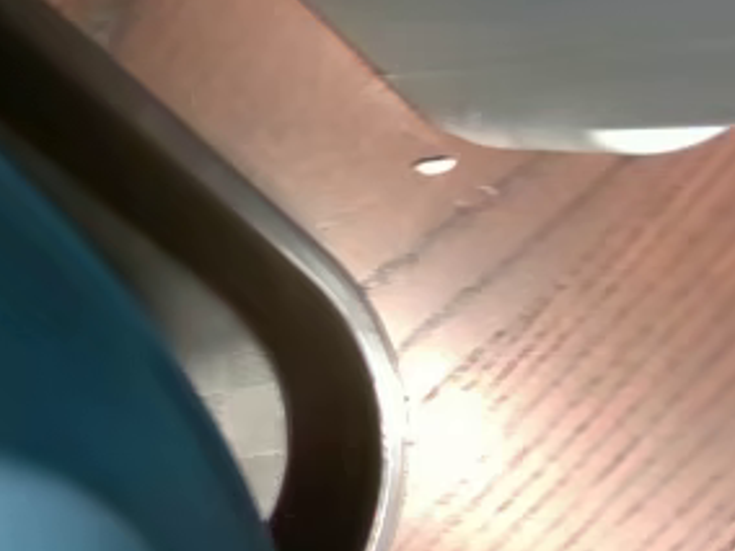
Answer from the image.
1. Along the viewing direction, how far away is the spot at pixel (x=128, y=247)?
12.0 centimeters
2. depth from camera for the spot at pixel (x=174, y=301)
12.5 centimeters
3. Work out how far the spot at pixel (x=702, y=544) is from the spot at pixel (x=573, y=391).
5.2 centimeters
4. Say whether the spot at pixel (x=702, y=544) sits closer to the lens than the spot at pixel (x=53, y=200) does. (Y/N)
N
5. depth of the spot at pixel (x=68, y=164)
11.4 centimeters
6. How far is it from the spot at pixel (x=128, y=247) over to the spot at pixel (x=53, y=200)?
1.3 centimeters
